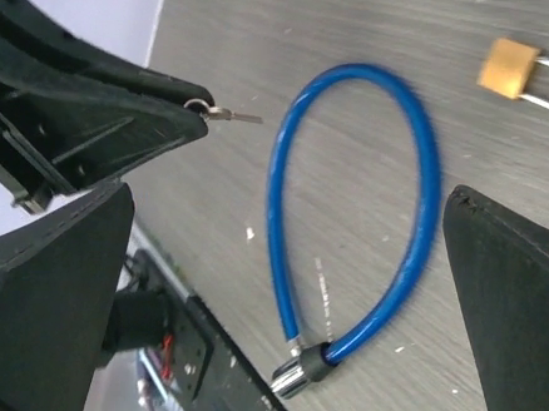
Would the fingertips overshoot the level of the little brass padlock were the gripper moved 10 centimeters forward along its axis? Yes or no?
no
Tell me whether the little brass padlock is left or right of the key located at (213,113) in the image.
right
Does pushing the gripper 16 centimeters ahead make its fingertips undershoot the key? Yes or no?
no
